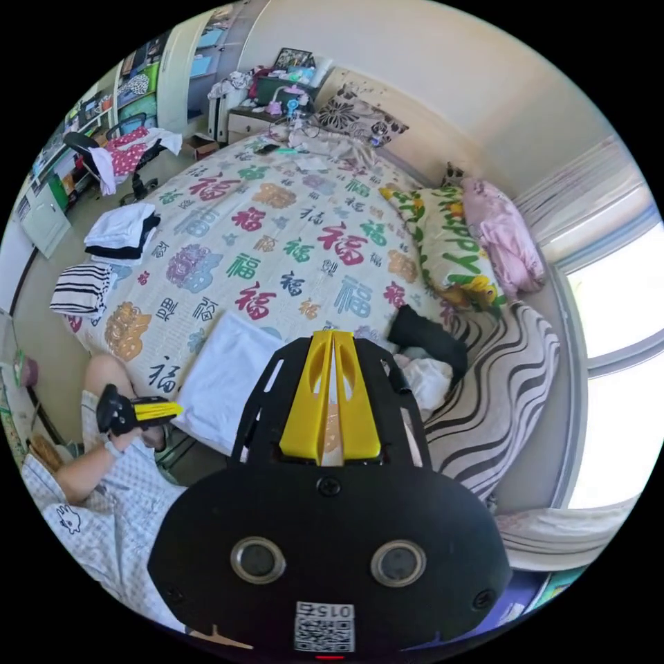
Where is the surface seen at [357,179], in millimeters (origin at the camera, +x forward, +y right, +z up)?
(860, 135, 862)

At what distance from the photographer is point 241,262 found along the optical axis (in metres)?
0.543

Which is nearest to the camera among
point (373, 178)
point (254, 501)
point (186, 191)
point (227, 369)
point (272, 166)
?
point (254, 501)

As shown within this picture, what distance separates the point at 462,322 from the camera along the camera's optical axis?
74.5 centimetres

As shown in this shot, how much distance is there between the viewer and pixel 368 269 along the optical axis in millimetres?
699

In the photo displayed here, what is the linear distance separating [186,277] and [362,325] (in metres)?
0.580

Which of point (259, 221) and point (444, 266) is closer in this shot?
point (259, 221)

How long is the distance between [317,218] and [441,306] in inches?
25.71

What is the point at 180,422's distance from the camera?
394 mm

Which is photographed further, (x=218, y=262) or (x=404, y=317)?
(x=404, y=317)

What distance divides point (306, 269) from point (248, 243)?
0.217 meters

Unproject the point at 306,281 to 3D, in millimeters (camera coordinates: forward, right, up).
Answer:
(599, -87, 176)

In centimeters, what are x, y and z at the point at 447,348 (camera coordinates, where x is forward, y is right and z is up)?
(58.9, 38.7, -3.9)

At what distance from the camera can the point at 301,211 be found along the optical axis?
2.208 ft

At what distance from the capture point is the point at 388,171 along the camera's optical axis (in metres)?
0.992

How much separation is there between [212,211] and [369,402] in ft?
2.667

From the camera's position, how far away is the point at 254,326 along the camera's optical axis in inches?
20.08

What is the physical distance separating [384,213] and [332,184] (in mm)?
296

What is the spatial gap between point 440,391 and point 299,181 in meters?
1.013

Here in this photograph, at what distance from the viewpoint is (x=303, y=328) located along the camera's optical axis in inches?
22.02

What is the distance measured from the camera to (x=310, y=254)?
631 mm

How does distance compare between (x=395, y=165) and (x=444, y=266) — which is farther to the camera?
(x=395, y=165)

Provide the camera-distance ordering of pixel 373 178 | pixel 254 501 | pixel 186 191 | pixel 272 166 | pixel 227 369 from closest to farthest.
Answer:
pixel 254 501, pixel 227 369, pixel 186 191, pixel 272 166, pixel 373 178
